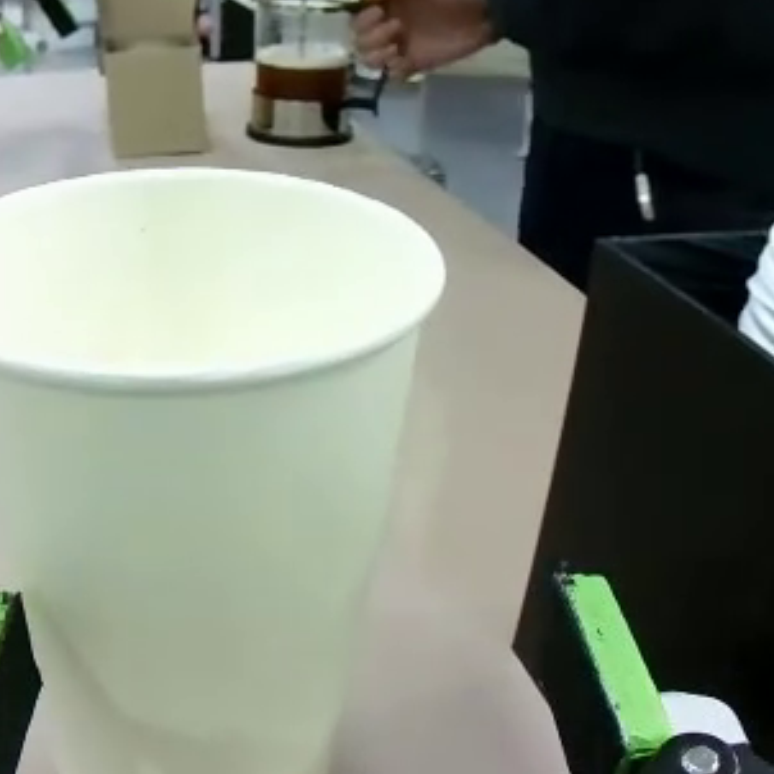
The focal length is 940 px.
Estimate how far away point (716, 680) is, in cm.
19.0
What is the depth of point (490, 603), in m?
0.308
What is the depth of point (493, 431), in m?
0.402
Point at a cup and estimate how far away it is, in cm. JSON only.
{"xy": [178, 503], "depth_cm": 12.6}
